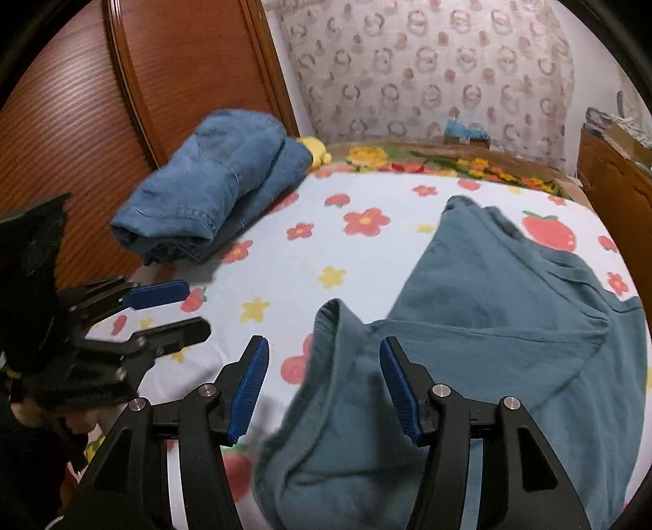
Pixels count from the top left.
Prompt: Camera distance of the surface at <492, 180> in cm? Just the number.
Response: 80.2

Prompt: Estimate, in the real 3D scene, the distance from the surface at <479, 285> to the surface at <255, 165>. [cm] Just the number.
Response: 27.2

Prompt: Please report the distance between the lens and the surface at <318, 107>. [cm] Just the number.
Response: 180.0

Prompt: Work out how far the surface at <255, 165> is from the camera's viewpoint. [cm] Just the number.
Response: 28.1

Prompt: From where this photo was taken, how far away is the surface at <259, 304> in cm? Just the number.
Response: 20.5

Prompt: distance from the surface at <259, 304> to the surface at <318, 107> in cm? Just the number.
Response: 218.8

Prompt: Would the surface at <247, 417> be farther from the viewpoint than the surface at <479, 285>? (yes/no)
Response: No

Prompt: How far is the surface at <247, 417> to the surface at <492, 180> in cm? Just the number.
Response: 111.1

